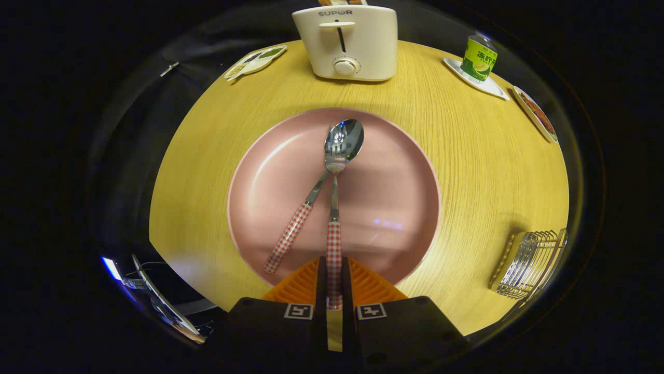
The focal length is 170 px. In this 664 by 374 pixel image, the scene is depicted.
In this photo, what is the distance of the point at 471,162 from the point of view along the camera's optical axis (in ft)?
0.50

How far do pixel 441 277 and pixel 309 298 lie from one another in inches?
5.55

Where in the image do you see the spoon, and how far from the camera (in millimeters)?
(354, 137), 166 millimeters

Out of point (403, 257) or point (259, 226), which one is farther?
point (259, 226)

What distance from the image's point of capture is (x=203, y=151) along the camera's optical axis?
0.22 m

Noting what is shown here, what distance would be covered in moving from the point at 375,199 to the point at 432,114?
15.5cm

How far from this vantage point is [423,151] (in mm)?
139

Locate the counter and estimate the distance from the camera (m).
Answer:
(467,156), 0.156 m

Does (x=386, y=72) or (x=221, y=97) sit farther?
(x=221, y=97)

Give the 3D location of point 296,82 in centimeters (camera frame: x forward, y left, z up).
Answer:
(22.2, 6.8, 21.5)

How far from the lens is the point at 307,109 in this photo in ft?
0.66

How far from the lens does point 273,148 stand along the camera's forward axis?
0.18 meters

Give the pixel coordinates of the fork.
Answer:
[295, 229]

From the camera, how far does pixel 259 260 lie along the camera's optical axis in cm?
15.1

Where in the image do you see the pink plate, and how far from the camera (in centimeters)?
(393, 171), 16.0 centimeters

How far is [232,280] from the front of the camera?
0.16 meters

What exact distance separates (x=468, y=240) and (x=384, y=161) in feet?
0.45

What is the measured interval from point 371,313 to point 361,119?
0.607 ft

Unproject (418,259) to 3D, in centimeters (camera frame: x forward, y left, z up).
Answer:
(12.1, -6.9, -6.3)

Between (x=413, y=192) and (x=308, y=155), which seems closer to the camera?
(x=413, y=192)

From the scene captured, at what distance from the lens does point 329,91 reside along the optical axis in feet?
0.67

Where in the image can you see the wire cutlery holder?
[529,265]
